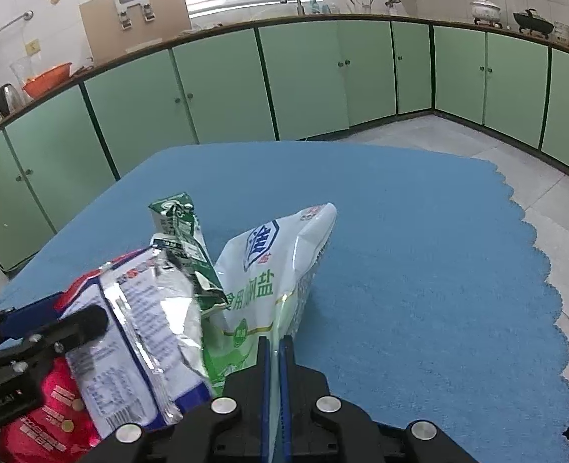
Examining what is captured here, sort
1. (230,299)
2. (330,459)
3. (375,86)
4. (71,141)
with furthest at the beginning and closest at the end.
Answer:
(375,86) → (71,141) → (230,299) → (330,459)

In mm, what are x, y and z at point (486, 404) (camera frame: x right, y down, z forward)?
(107, 85, 115)

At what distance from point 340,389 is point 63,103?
4.996 ft

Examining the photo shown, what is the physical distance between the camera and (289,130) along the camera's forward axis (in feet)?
5.475

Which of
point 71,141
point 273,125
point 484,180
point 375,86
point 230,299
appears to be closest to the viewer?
point 230,299

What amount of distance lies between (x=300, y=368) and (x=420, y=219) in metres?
0.194

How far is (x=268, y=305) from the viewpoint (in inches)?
5.22

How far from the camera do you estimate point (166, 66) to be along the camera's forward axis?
1.208 metres

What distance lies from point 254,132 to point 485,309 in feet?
5.127

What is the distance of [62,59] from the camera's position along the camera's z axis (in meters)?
1.261

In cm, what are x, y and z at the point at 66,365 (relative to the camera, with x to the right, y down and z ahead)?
(-13.3, 7.8, 13.9)

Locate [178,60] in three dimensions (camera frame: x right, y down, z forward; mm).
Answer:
(-480, -814, 1217)

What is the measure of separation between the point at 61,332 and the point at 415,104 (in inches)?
94.06

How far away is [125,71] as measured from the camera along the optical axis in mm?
1127

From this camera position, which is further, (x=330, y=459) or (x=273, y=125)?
(x=273, y=125)

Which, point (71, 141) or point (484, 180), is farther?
point (71, 141)

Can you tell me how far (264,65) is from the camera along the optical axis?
1419 mm

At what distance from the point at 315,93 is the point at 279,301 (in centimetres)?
170.3

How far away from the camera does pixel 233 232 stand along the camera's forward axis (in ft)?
0.898

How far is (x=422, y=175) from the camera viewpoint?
12.01 inches

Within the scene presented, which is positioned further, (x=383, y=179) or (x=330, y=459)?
(x=383, y=179)

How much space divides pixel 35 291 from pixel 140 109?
1.246 m

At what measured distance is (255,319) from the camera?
136 millimetres
